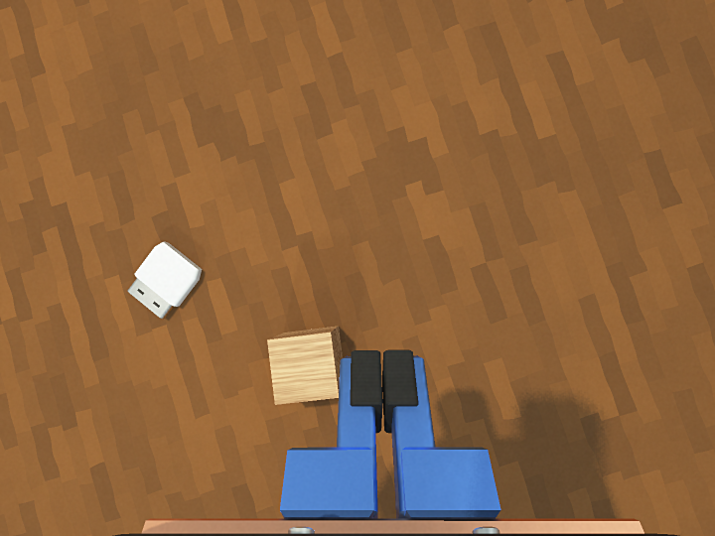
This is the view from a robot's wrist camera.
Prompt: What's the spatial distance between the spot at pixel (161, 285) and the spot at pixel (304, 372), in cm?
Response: ~11.3 cm.

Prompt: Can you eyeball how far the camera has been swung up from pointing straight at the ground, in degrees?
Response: ~5°.

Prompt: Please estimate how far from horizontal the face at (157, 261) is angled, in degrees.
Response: ~0°.

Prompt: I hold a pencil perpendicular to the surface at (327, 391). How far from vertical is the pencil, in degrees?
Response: ~0°.

